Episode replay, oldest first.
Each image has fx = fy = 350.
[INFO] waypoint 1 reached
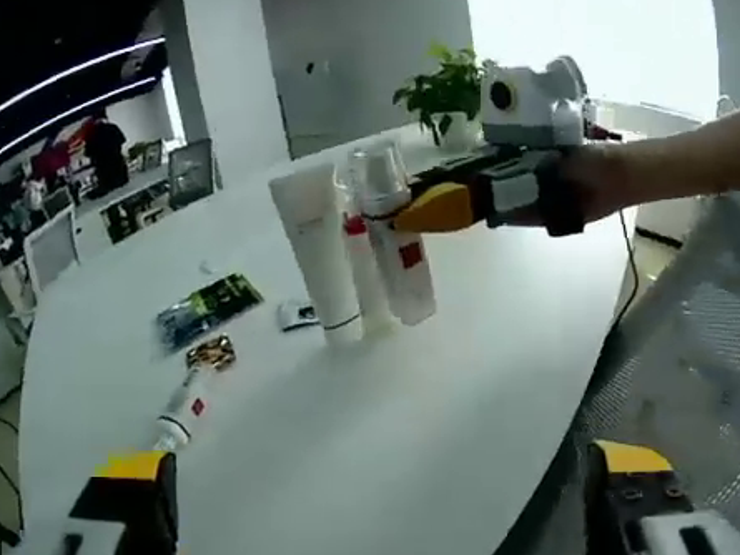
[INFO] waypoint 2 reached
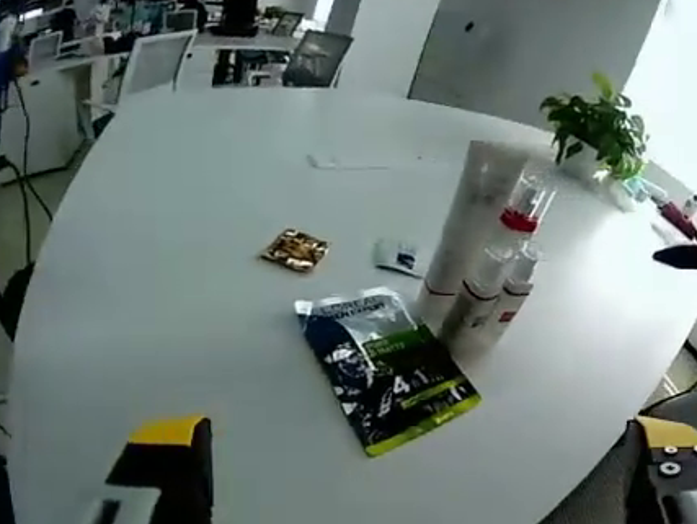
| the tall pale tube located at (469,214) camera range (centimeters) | 27.4 |
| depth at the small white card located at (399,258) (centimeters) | 41.2 |
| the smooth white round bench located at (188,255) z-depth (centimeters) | 36.4 |
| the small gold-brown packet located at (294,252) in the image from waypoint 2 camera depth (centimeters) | 39.2 |
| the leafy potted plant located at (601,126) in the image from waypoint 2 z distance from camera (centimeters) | 76.8 |
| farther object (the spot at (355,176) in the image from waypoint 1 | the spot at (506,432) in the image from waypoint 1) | spot at (506,432) in the image from waypoint 1 |
